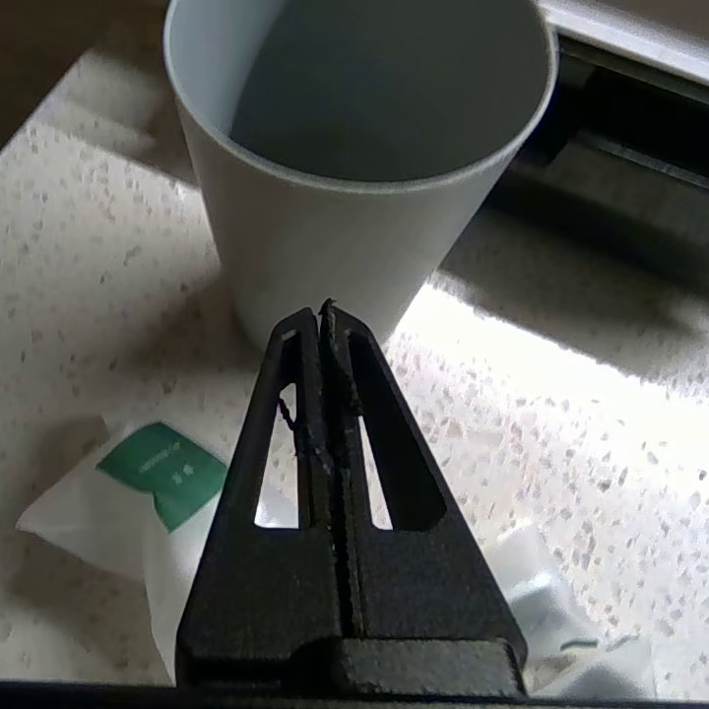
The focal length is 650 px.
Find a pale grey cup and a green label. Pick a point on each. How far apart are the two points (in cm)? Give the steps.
Pale grey cup: pixel (364, 101), depth ~ 16.6 cm
Green label: pixel (159, 464), depth ~ 16.7 cm
Offset across the image ~ 10.8 cm
Depth offset = 16.7 - 16.6 = 0.1 cm
Total distance = sqrt(offset across the image**2 + depth offset**2) = sqrt(10.8**2 + 0.1**2) = 10.8 cm
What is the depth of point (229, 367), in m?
0.217
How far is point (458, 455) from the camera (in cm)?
20.8
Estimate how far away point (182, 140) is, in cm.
24.9
